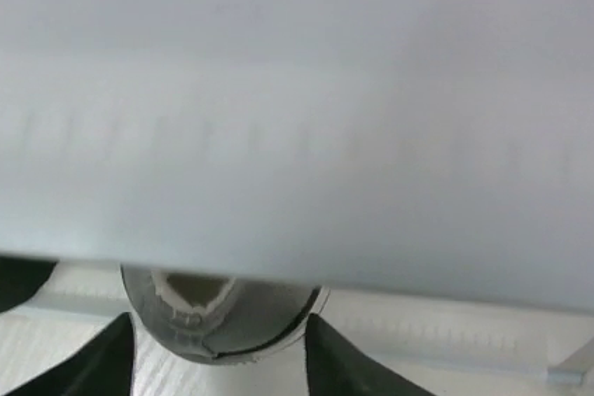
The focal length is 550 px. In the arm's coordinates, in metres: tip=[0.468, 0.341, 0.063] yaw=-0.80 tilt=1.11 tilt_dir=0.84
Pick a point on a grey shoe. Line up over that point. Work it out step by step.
Grey shoe: at (217, 312)
Going straight down, the gripper lands at: (218, 328)
Gap right in the image ≈ 0.003 m
Gap up in the image ≈ 0.001 m
Image right, in the arm's axes = (cos(yaw), sin(yaw)) = (cos(-0.80), sin(-0.80)) = (0.697, -0.717)
Image up, in the arm's axes = (-sin(yaw), cos(yaw)) = (0.717, 0.697)
Move = gap right * image right + gap up * image up = 0.003 * (0.697, -0.717) + 0.001 * (0.717, 0.697) = (0.003, -0.001) m
New position = tip + move = (0.468, 0.341) + (0.003, -0.001) = (0.471, 0.340) m
Length of the move = sqrt(0.003^2 + (-0.001)^2) = 0.003 m
Lined up to begin with (within 0.02 m)? 0.003 < 0.02, so yes
